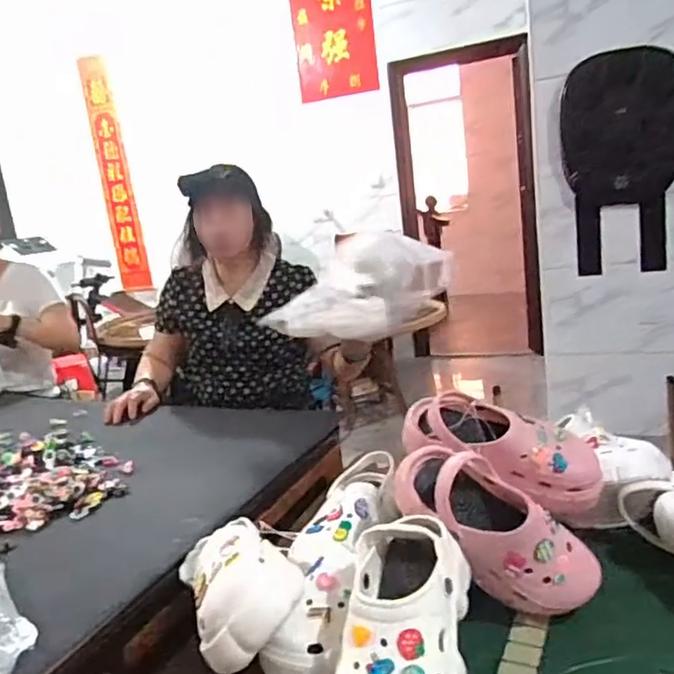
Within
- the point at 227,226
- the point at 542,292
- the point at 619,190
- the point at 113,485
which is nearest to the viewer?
the point at 113,485

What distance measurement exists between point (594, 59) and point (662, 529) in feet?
6.703

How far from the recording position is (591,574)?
70.1 centimetres

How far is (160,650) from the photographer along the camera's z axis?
0.745 metres

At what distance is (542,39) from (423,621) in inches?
94.23

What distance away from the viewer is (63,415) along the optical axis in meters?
1.464

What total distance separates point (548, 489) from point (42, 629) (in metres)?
0.609

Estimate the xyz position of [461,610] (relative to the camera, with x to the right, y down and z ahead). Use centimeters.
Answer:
(12.7, 27.8, 62.3)

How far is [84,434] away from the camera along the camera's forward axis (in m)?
1.250

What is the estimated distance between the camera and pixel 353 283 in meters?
1.118

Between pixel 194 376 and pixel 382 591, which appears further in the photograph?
pixel 194 376

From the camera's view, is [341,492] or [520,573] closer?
[520,573]

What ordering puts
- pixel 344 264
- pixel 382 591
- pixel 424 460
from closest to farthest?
pixel 382 591 < pixel 424 460 < pixel 344 264

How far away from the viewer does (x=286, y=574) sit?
2.134 ft

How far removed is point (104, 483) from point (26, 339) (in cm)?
98.3

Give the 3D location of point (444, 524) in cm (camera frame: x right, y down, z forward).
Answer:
(11.9, 20.9, 68.2)

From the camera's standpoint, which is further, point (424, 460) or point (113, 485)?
point (113, 485)

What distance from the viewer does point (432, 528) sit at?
67.2 centimetres

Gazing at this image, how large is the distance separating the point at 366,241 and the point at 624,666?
2.359ft

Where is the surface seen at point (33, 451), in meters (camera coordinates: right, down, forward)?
(-0.571, 0.215, 1.153)

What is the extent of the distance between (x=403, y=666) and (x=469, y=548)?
175 mm

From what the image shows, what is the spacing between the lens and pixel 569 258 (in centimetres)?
258.5

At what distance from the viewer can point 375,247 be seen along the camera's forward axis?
1.080 metres
